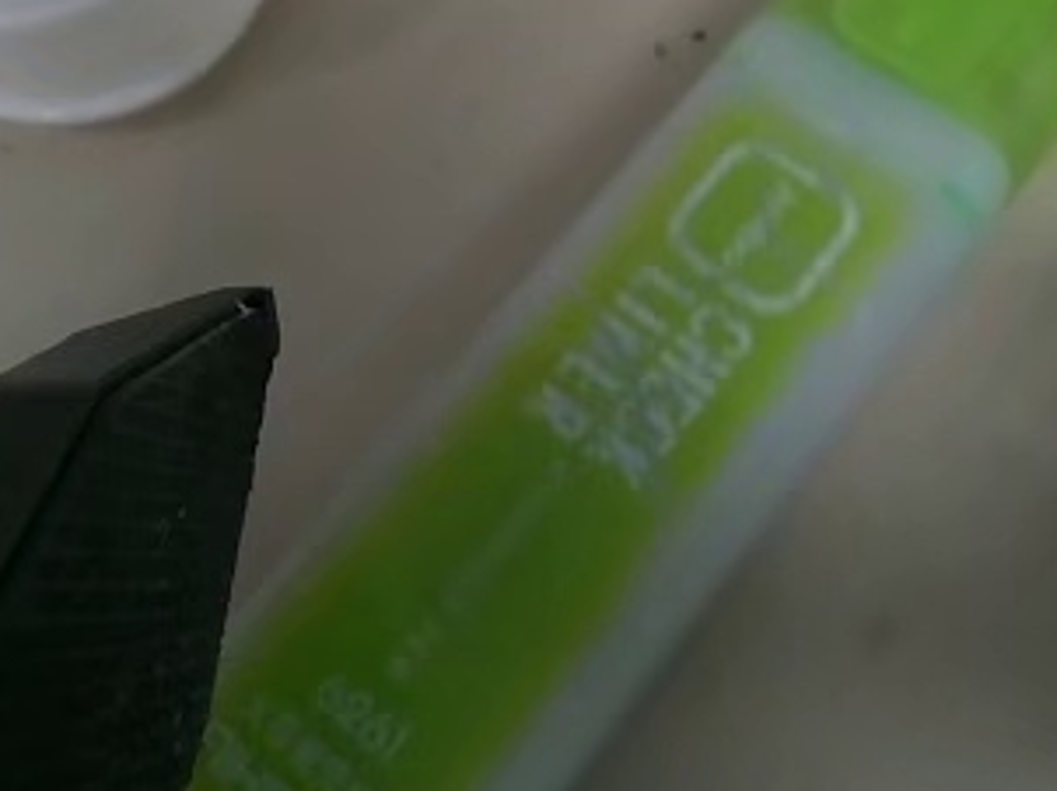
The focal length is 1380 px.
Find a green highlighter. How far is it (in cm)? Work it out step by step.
Position in the image: (708, 369)
Endpoints: (526, 299), (785, 495)
Size in pixels = sqrt((785 - 526)^2 + (495 - 299)^2) = 325 px
Real size ≈ 2.4 cm
Depth = focal length * real size / size in pixels = 1380 * 2.4 / 325 = 10.2 cm
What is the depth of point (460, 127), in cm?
12.3
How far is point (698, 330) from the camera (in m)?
0.099
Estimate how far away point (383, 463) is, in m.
0.099
